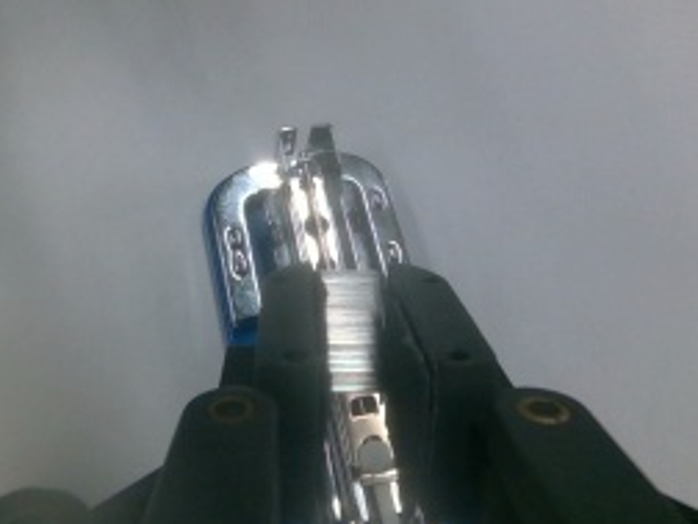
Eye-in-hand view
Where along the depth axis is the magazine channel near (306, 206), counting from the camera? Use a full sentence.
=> The magazine channel near (306, 206) appears at a camera distance of 15.8 cm.
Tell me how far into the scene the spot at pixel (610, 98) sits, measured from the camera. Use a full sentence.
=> The range from the camera to the spot at pixel (610, 98) is 22.7 cm.
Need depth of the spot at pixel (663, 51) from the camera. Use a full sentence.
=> From the look of it, the spot at pixel (663, 51) is 23.8 cm from the camera.
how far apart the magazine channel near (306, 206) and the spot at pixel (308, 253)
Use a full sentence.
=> The straight-line distance between the magazine channel near (306, 206) and the spot at pixel (308, 253) is 1.3 cm.
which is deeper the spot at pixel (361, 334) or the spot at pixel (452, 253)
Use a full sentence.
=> Between the spot at pixel (452, 253) and the spot at pixel (361, 334), the one that lies farther from the camera is the spot at pixel (452, 253).
